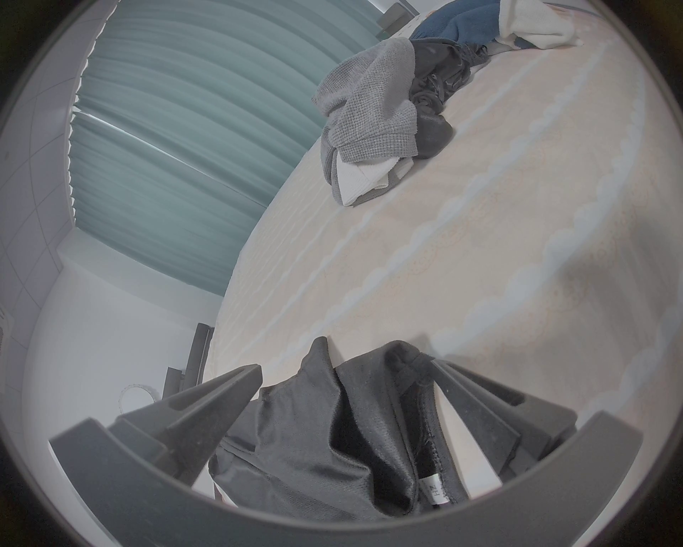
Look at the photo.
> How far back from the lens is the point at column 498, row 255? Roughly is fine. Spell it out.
Eighty-eight millimetres.
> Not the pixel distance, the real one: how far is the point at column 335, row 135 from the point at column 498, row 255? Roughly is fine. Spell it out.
One hundred eighty millimetres.
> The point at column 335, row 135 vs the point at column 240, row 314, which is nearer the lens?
The point at column 335, row 135.
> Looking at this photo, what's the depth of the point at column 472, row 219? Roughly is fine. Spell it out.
One hundred nine millimetres.
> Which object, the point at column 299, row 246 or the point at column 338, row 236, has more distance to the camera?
The point at column 299, row 246.
